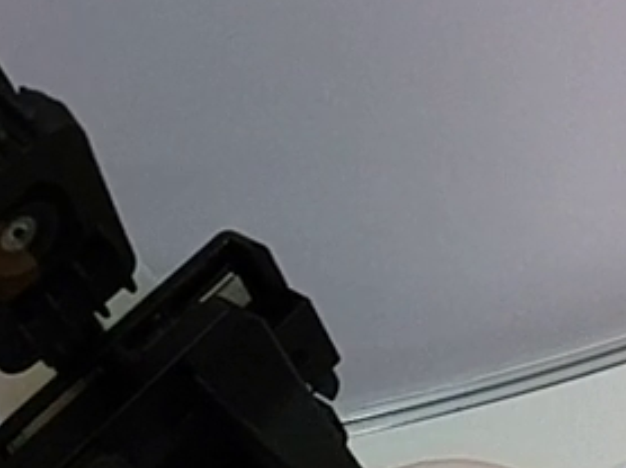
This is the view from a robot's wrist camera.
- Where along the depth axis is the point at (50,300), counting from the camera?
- approx. 131 mm
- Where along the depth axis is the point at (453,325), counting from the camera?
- approx. 649 mm
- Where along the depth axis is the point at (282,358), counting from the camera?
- approx. 161 mm
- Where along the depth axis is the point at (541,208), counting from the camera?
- approx. 598 mm
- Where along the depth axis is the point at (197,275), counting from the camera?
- approx. 188 mm
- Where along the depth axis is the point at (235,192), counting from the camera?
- approx. 524 mm
